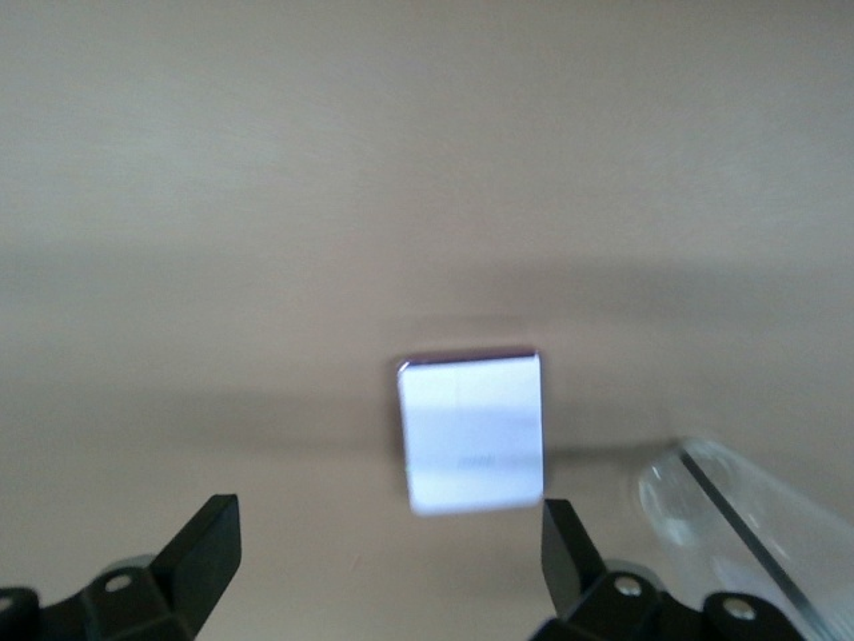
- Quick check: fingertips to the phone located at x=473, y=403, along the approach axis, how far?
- approx. 11.6 cm
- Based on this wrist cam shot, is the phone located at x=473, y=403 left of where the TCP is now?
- nope
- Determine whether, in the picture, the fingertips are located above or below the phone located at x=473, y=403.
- below
